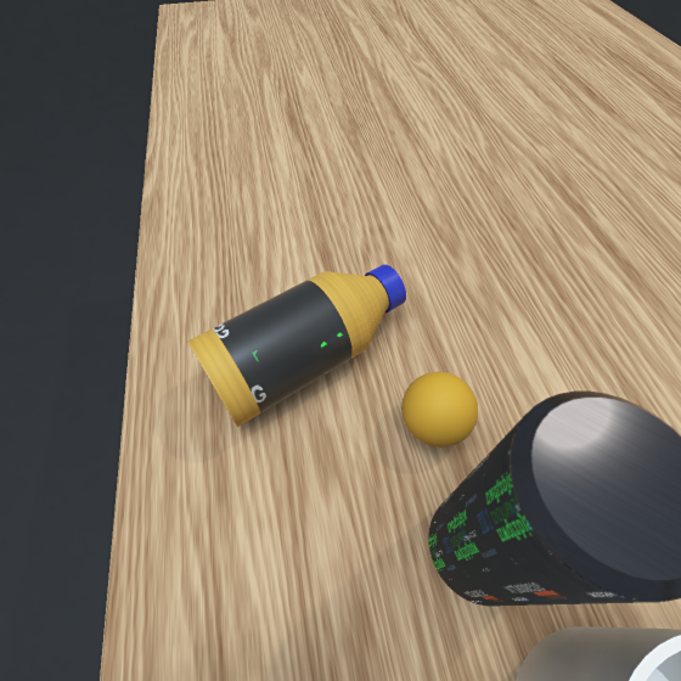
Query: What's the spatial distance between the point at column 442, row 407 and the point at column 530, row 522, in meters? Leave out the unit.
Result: 0.114
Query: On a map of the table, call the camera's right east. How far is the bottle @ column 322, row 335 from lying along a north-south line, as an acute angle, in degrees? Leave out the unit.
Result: 56
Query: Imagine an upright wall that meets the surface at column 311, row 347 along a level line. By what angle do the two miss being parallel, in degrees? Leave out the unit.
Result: 40
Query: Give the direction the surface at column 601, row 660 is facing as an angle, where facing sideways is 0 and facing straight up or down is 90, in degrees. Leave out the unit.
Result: 1
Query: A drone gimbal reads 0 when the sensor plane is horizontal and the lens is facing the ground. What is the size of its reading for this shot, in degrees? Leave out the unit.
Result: 33
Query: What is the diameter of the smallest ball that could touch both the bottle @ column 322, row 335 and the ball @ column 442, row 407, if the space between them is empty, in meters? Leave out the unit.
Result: 0.036
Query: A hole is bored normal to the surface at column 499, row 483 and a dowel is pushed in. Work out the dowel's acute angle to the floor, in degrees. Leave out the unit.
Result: 0
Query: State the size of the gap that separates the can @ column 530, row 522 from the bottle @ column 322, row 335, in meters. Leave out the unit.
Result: 0.095
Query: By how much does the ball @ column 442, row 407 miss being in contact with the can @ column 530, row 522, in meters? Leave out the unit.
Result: 0.022
